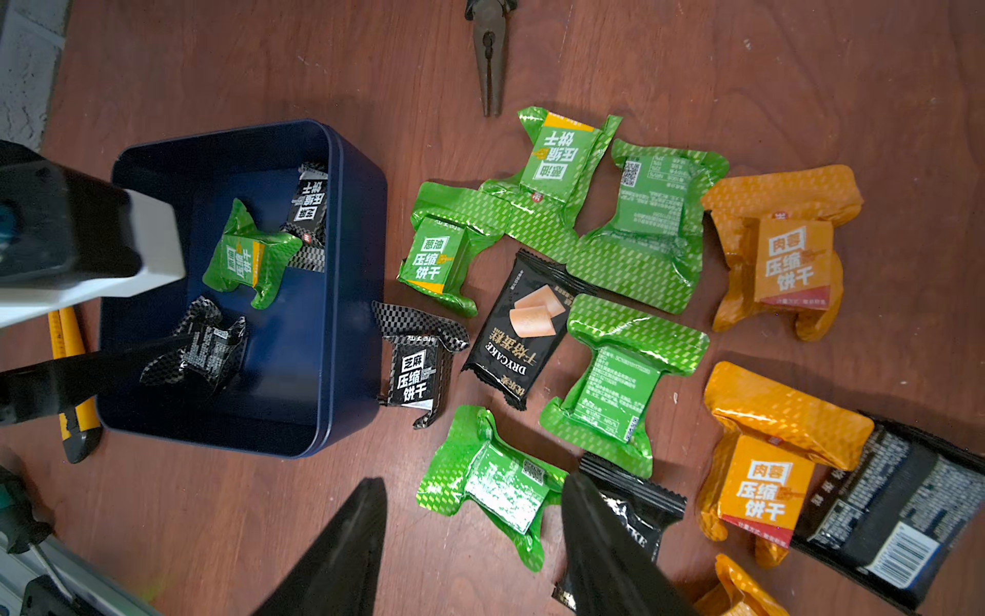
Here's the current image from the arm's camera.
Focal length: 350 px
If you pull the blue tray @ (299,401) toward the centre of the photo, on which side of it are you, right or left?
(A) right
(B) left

A

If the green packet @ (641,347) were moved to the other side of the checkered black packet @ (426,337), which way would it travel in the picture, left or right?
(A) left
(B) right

A

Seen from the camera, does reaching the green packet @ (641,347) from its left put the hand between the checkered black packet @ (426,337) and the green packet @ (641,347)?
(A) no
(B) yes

B

